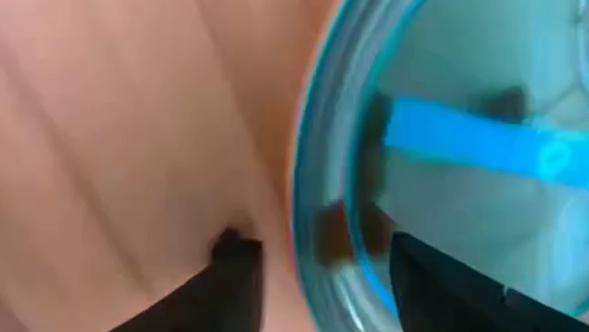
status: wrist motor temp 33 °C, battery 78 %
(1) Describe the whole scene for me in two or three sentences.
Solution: A clear round dish or lid with a bluish rim sits on a light brown wood surface, with a bright blue strip visible across it. Two dark gripper fingertips come in from the bottom, one on each side of the rim. The image is quite blurry.
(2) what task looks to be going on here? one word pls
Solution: Grasping
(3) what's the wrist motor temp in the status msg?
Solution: 33 °C
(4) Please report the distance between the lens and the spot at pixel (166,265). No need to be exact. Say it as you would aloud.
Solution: Eleven centimetres.
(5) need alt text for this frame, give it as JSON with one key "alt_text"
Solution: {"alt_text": "Blurry close-up of dark gripper fingers at the rim of a clear, blue-tinted round dish on a wooden surface"}
